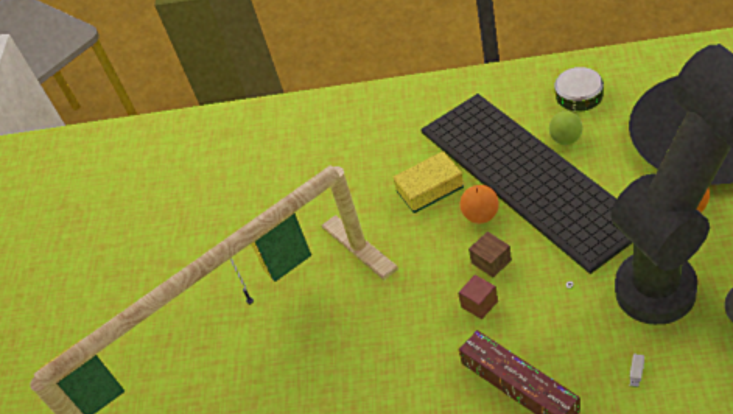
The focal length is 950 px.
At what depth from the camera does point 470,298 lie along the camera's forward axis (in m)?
1.379

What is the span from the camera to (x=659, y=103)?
5.276 feet

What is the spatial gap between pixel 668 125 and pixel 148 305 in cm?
88.9

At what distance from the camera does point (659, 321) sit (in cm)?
131.9

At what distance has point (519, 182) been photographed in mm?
1544

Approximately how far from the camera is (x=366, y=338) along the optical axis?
4.657 feet

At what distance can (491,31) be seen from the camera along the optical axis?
2.607 meters

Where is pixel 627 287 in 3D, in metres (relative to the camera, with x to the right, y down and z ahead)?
(0.377, 0.115, 1.342)

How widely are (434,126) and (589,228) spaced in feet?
1.171

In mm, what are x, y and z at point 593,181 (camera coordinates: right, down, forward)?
(367, -43, 1518)

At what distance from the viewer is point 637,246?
125.0 cm

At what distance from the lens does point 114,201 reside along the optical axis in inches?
67.89

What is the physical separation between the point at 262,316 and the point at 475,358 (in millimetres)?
360

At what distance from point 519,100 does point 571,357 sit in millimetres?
552

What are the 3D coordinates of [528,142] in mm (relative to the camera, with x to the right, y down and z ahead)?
(274, -110, 1601)

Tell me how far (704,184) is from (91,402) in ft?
2.854

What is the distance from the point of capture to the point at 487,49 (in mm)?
2649
